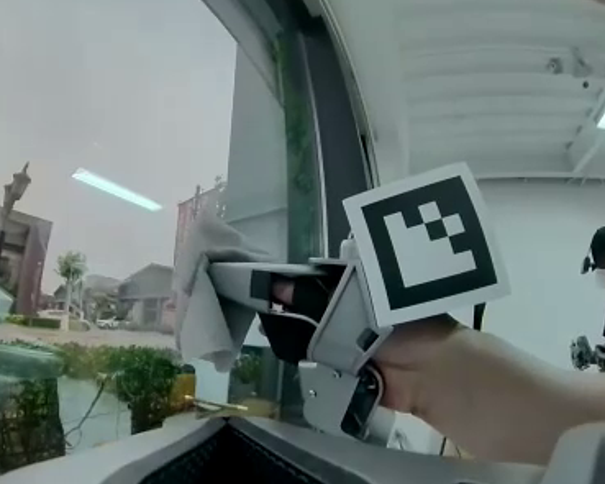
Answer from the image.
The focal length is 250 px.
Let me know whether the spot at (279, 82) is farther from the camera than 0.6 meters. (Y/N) Y
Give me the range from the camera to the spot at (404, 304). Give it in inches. 4.5 inches
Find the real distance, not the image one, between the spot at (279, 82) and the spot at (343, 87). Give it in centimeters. 24.0 centimeters
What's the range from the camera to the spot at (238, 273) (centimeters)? 17.1 centimeters
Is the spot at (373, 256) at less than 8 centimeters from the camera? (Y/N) N
